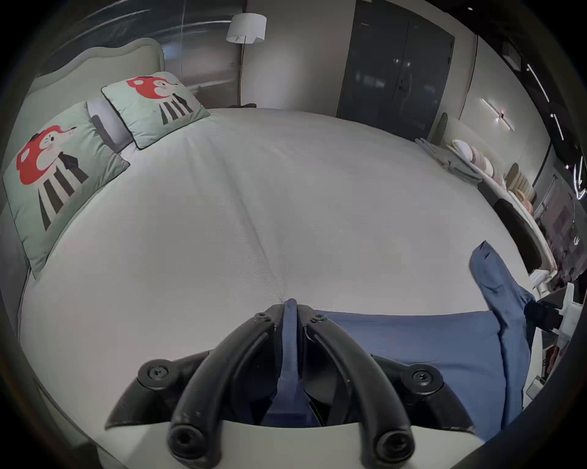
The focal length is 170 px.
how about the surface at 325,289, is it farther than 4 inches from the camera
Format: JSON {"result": true}
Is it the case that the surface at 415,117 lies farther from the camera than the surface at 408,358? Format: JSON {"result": true}
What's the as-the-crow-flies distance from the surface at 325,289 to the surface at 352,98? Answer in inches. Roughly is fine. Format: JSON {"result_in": 100}
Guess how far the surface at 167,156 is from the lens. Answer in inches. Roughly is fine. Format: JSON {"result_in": 14}
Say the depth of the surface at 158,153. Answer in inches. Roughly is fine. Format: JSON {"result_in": 14}
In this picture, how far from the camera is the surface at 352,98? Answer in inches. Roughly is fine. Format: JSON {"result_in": 69}
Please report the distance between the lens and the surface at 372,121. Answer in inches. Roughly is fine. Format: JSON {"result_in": 76}
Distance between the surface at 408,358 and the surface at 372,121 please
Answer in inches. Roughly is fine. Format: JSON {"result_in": 105}
